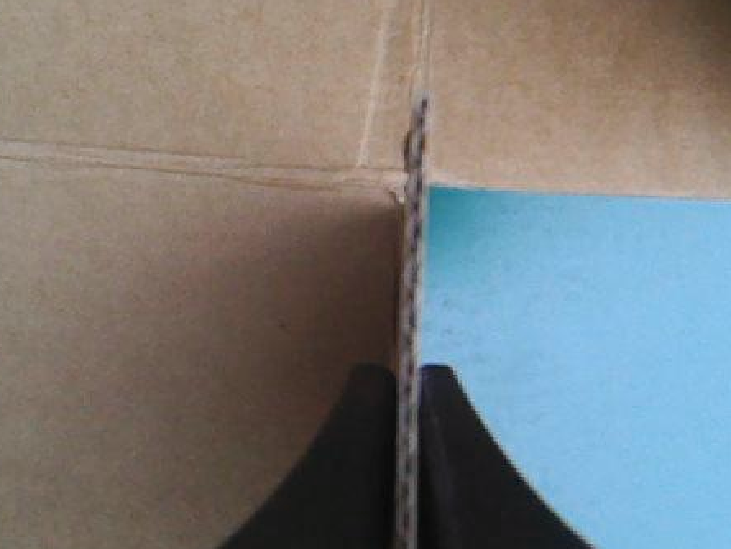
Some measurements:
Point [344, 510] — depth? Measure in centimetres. approx. 8.2cm
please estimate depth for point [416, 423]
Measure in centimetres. approx. 10.3cm
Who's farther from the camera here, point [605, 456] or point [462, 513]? point [605, 456]
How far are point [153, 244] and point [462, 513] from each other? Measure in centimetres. approx. 17.8cm
